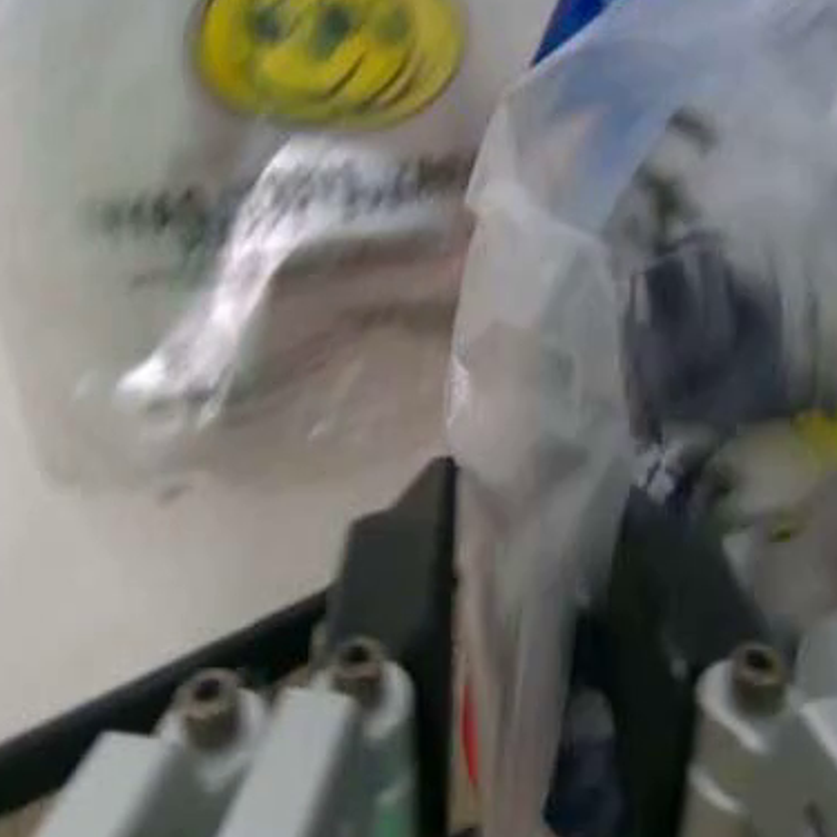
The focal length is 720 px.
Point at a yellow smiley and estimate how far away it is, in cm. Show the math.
Pixel: (302, 47)
Endpoints: (195, 50), (460, 50)
Apparent size = 460 − 195 = 265 px
Actual size ≈ 13.0 cm
Depth = focal length × actual size / apparent size = 720 × 13.0 / 265 = 35.3 cm
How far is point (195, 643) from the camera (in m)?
0.54
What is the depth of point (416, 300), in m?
0.41
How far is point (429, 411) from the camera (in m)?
0.46
